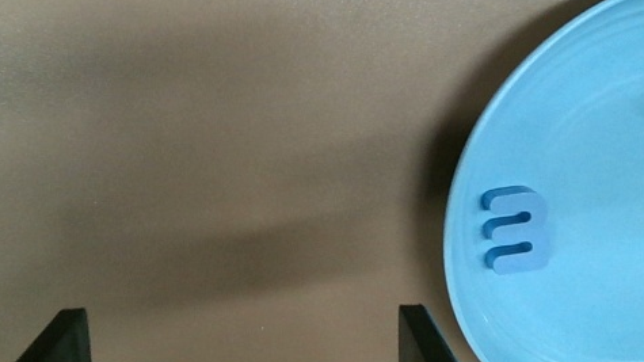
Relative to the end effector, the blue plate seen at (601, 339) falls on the right.
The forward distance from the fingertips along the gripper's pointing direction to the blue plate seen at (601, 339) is 6cm.
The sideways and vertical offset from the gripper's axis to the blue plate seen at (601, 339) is 16cm right and 4cm down.
